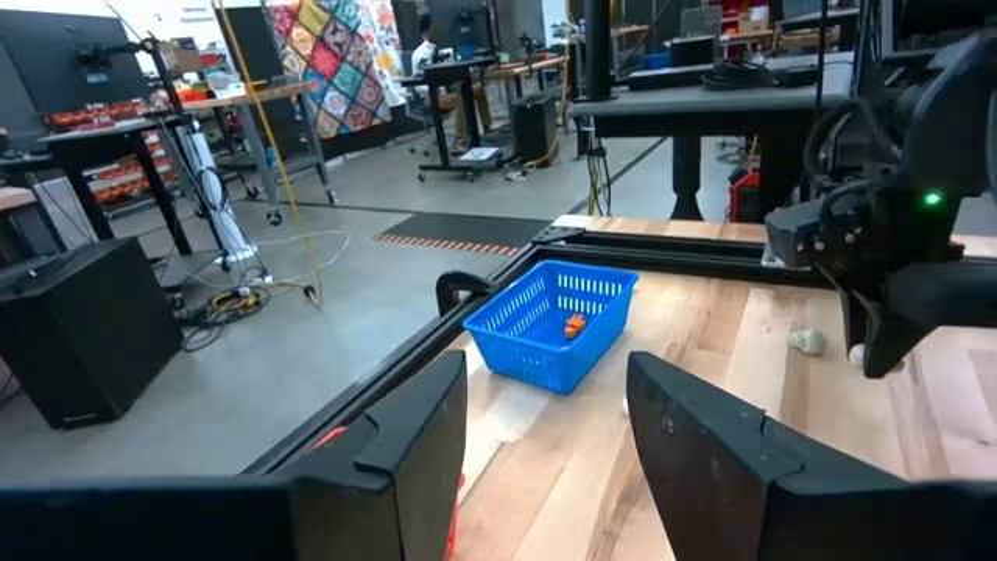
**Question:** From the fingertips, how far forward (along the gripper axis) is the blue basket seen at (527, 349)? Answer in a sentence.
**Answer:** Counting only the direction the gripper points, the blue basket seen at (527, 349) is ahead of the jaw tips by 29.0 cm.

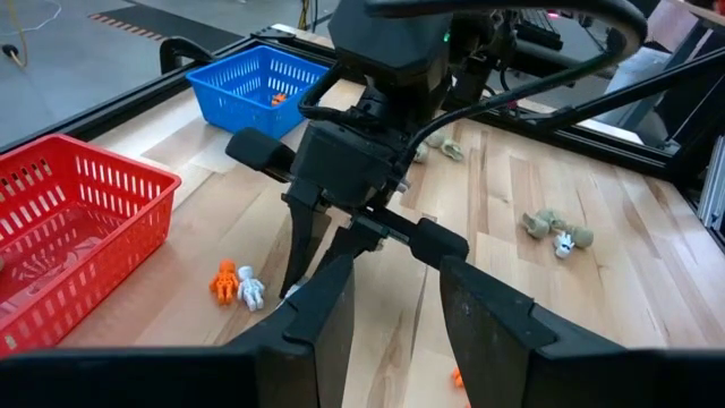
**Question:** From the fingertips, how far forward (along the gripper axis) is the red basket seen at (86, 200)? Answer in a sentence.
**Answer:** Counting only the direction the gripper points, the red basket seen at (86, 200) is ahead of the jaw tips by 18.5 cm.

